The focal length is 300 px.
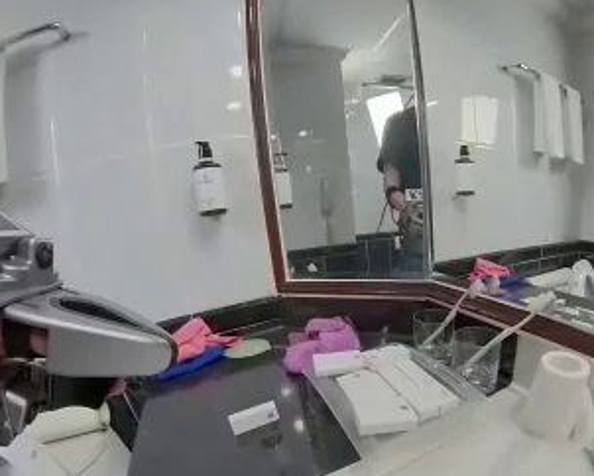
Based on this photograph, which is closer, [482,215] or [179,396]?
[179,396]

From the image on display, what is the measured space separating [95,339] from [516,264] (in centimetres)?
139.6

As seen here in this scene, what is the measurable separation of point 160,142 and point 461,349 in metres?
0.77

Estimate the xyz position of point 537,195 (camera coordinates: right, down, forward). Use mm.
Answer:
(1038, -261, 1093)

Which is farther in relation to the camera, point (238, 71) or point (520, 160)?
point (520, 160)

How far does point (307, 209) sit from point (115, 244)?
1.517 ft

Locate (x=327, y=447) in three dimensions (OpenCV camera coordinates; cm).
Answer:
(3.0, 26.6, 31.8)

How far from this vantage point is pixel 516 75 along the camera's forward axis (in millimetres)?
1023

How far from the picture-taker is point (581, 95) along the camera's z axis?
115.1 cm

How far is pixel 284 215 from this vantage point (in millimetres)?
757

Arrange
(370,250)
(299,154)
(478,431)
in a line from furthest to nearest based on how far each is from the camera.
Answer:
(299,154) → (370,250) → (478,431)

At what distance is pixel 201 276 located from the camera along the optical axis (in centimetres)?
74.4

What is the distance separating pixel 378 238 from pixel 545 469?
1.742 ft

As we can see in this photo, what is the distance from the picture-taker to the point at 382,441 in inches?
10.39

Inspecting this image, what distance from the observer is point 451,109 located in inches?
37.09

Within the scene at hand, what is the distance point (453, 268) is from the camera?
97.2 centimetres

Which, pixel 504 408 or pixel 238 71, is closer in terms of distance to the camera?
pixel 504 408

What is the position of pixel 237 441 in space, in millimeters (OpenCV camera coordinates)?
(-100, 282, 364)

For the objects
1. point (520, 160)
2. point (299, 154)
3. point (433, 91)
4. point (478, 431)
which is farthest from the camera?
point (520, 160)

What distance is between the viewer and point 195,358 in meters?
0.64

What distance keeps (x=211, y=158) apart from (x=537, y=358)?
0.74 meters

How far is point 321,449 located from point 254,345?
0.42 meters

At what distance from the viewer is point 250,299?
0.77 meters
